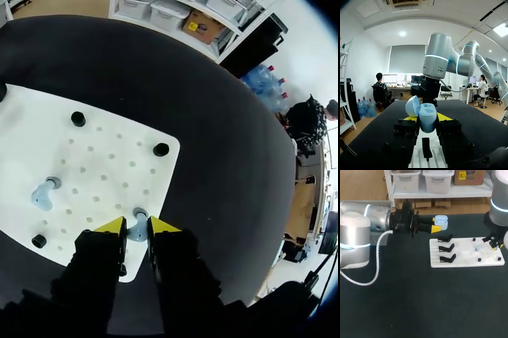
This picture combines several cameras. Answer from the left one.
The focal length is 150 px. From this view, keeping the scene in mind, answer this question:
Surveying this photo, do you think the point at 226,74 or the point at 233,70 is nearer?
the point at 226,74

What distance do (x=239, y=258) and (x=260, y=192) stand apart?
0.107m

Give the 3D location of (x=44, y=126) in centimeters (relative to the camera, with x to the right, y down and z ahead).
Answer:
(-11.3, -4.0, 9.8)

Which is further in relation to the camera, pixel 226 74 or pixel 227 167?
pixel 226 74

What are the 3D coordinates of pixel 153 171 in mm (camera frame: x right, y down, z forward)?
(-14, 2, 136)

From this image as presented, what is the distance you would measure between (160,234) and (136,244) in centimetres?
5.6

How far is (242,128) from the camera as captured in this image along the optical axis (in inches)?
7.92

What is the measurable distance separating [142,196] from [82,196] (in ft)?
0.174

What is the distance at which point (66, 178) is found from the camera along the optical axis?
105 millimetres

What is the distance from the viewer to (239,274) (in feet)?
0.613

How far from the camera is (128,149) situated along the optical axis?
0.421 ft

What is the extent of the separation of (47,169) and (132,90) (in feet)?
0.389

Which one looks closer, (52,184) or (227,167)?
(52,184)

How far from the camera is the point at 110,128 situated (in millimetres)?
124

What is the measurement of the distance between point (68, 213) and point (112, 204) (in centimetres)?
4.2

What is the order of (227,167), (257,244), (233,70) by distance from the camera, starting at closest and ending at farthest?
(227,167) → (257,244) → (233,70)

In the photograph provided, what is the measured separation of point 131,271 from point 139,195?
0.264ft

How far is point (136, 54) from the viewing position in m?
0.148

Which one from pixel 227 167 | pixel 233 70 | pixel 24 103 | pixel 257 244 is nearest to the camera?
pixel 24 103

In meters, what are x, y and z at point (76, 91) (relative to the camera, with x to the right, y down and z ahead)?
(-0.093, -0.083, 0.118)

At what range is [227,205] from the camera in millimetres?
176

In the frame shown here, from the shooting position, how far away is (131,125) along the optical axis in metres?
0.131

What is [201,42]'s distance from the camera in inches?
41.57
